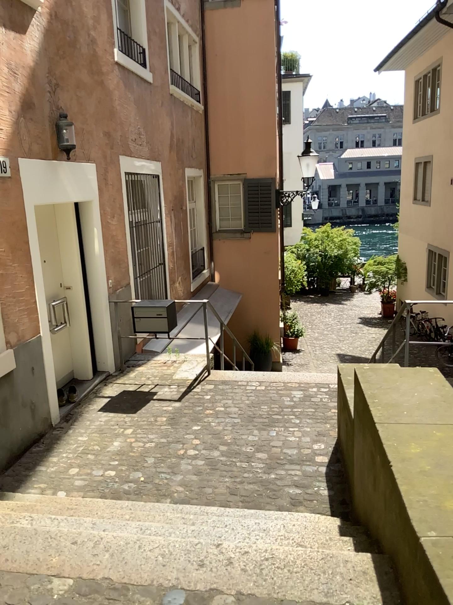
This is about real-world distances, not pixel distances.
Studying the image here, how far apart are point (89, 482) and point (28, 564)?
5.58ft

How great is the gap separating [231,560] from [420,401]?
123 cm

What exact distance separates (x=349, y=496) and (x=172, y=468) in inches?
52.9

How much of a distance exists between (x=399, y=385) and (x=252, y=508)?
1304 mm

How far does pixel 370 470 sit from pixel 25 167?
3809 millimetres

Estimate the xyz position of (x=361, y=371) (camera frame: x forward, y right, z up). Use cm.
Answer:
(305, 81, -43)

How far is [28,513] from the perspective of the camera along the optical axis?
2.54 m

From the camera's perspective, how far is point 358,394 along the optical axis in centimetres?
286

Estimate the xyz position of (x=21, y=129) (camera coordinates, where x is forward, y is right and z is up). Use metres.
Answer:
(4.16, -1.71, 1.41)

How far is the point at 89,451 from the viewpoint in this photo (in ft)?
13.8

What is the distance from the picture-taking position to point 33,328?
4.27 meters

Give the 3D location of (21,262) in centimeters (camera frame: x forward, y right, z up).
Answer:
(415, -170, 32)

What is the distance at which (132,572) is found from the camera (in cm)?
200

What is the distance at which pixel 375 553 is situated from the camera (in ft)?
7.28

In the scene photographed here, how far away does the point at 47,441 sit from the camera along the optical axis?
4387 millimetres

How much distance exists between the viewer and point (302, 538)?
230 cm

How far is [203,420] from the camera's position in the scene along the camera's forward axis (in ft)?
15.6

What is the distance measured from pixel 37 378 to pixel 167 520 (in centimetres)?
230
